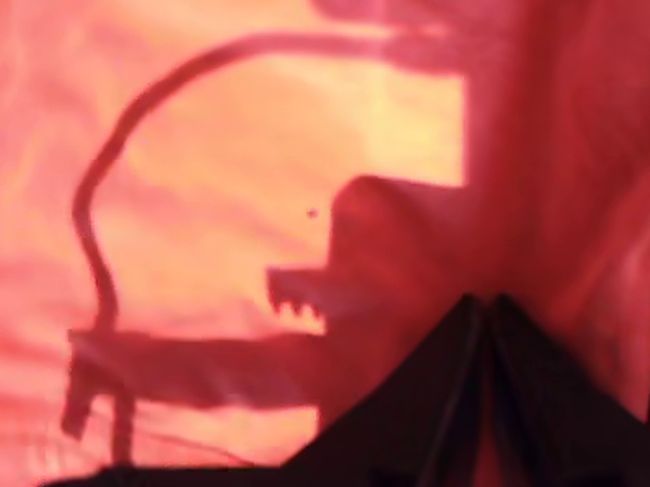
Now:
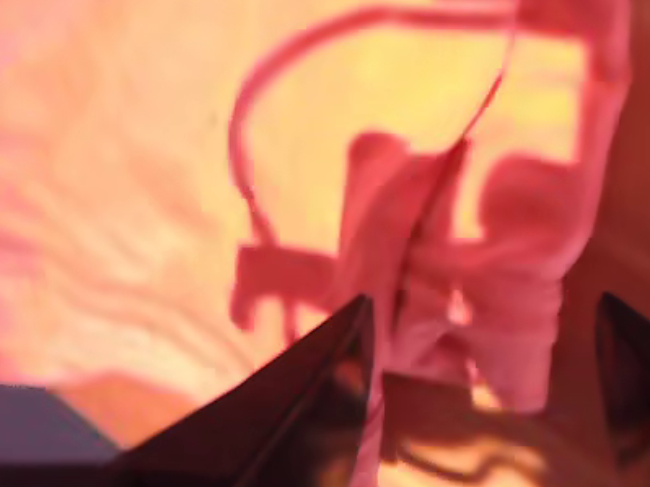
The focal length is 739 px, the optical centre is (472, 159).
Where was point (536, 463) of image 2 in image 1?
out of view
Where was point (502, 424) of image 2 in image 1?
out of view
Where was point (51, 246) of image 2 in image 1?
out of view
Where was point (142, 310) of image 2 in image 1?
out of view
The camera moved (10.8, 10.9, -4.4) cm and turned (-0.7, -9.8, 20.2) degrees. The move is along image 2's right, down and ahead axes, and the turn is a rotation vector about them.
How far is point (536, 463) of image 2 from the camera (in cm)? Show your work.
Same point in image 1: out of view, so can't triangulate
Depth ~ 17.1 cm
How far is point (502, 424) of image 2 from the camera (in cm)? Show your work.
Same point in image 1: out of view, so can't triangulate
Depth ~ 17.3 cm
